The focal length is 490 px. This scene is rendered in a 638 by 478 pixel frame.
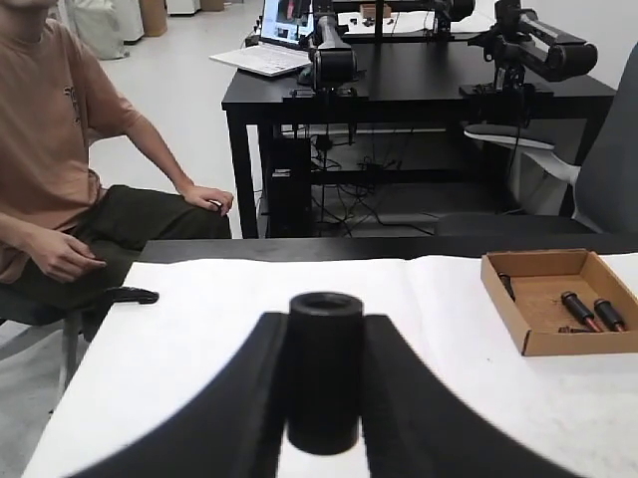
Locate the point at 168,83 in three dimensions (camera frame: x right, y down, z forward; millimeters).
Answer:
(-1253, -1118, 4102)

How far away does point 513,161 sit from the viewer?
7.153ft

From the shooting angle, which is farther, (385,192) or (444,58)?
(385,192)

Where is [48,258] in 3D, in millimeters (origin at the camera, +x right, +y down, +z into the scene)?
(-514, 77, 940)

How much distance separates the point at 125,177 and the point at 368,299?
2321mm

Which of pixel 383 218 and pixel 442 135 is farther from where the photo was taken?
pixel 442 135

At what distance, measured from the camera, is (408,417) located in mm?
74

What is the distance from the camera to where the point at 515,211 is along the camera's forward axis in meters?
2.112

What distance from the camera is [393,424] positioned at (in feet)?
0.259

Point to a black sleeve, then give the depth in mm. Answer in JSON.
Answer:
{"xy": [324, 382], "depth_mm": 107}

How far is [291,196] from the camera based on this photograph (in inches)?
71.98

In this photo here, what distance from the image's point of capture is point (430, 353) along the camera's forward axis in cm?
58.6

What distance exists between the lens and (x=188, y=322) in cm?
63.3

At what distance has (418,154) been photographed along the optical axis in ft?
8.710

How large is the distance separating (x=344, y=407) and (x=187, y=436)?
0.163 ft

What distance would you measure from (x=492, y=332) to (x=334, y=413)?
55.6cm

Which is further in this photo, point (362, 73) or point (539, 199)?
point (539, 199)

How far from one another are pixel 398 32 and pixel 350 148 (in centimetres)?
83.7
